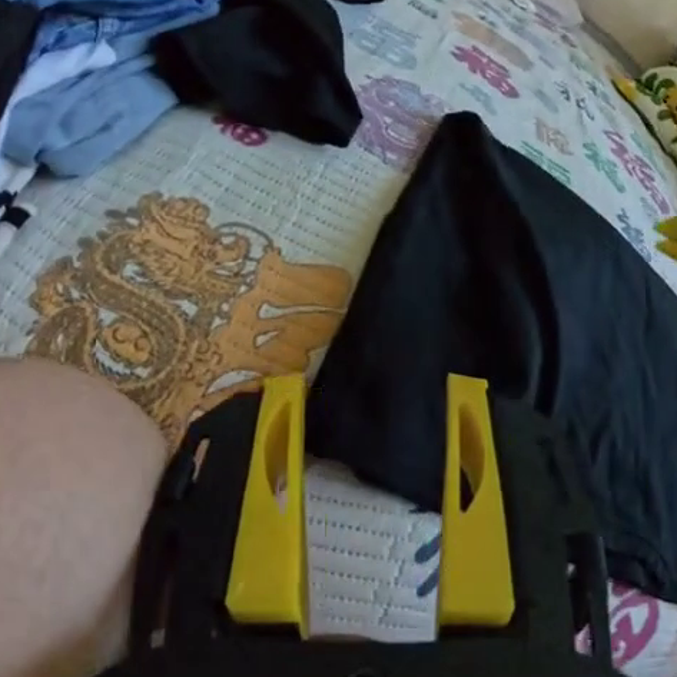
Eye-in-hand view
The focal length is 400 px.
Q: Using depth, how far is point column 322, row 451 from point column 182, row 151? No need to be exact.
A: 23 cm
Q: Is the gap between the camera and point column 351, row 279 smaller than 40 cm? Return a boolean.
A: True
Q: distance camera point column 182, row 151
No need to be exact.
A: 27 cm
Q: For the log: distance between point column 463, row 344 and point column 673, row 171? No need to be exact.
A: 116 cm
